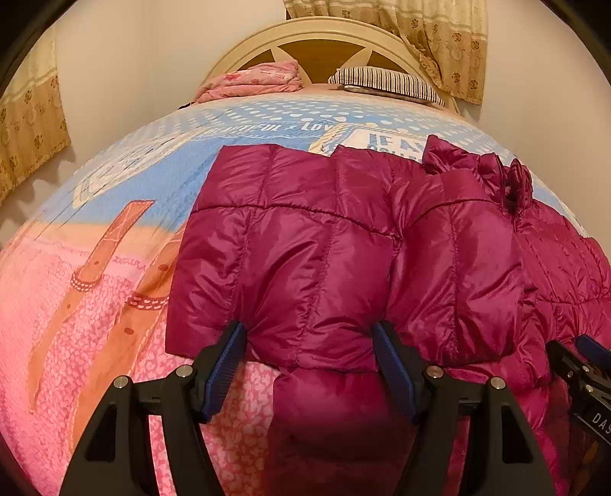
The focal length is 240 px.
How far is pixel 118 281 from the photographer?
15.1 cm

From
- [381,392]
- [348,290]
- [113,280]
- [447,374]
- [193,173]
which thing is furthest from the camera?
[193,173]

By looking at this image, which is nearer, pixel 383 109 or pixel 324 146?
pixel 324 146

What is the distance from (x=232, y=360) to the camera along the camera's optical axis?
9.3 centimetres

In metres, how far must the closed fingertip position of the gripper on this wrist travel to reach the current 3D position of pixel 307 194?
0.075

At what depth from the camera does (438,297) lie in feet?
0.345

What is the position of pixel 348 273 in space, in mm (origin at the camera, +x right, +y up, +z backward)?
(20, -5, -117)

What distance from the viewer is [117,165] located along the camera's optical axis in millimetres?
371

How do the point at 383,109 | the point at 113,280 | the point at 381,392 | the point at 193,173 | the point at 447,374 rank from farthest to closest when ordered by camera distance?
1. the point at 383,109
2. the point at 193,173
3. the point at 113,280
4. the point at 381,392
5. the point at 447,374

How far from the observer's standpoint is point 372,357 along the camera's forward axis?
0.338 ft

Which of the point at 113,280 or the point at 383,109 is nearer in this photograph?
the point at 113,280

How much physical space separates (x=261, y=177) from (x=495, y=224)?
150 millimetres

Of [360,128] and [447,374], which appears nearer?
[447,374]

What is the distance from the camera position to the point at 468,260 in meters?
0.106

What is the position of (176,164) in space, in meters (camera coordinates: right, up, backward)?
(-0.205, 0.154, -0.305)

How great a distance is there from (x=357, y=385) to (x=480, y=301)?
0.074 meters

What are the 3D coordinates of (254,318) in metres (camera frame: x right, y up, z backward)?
(-0.027, -0.027, -0.114)

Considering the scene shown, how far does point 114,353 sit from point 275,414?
0.113 m

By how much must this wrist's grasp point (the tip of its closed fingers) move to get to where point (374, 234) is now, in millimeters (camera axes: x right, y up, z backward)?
(38, 51, -2)

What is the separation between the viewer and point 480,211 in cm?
11.6

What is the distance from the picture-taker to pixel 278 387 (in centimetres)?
9.4

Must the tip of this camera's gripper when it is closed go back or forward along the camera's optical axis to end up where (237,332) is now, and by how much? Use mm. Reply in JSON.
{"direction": "back", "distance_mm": 29}

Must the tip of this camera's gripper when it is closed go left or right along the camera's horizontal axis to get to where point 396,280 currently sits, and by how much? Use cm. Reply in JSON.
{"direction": "right", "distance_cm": 4.9}

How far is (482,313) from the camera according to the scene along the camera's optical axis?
92 mm

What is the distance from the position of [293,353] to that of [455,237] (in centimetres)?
10.7

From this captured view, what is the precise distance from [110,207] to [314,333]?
1.076 ft

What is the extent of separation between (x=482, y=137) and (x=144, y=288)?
948 millimetres
